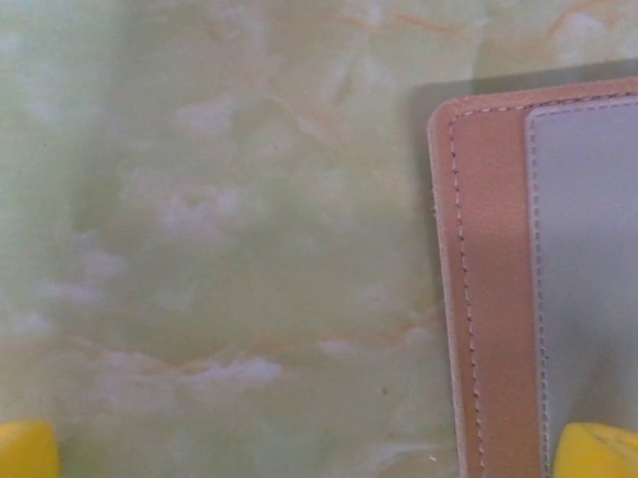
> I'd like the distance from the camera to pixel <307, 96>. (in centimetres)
9.5 centimetres
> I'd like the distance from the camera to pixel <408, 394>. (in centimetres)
9.6 centimetres
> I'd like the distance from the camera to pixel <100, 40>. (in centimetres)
9.3 centimetres
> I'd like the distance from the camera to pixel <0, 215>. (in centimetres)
9.2 centimetres
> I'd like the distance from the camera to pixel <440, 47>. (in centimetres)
9.7 centimetres
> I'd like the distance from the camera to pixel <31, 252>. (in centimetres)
9.2 centimetres
